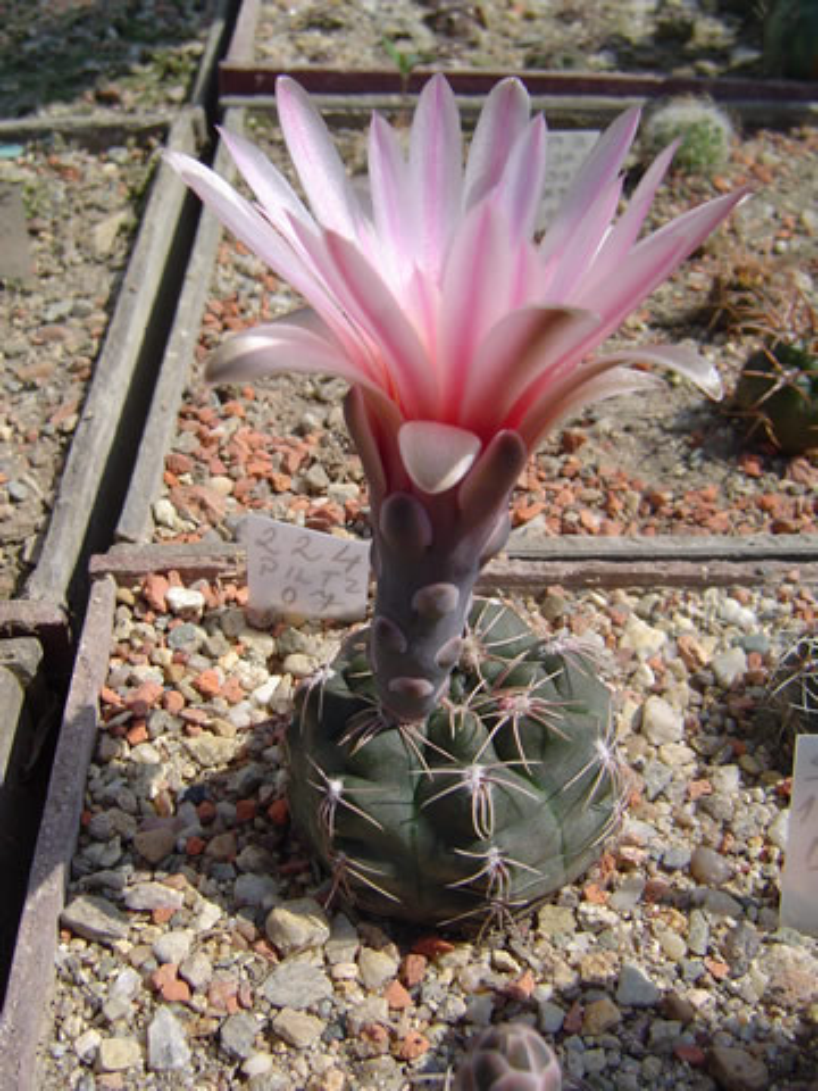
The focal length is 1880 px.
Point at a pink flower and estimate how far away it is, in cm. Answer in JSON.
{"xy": [455, 276], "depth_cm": 22.8}
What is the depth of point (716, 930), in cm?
32.1
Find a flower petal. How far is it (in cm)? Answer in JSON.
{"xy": [471, 298], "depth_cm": 23.0}
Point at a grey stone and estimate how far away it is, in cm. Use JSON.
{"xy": [296, 985], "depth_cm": 30.4}
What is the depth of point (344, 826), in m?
0.288
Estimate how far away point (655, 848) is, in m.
0.336
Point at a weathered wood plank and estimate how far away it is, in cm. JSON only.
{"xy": [112, 380], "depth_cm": 45.7}
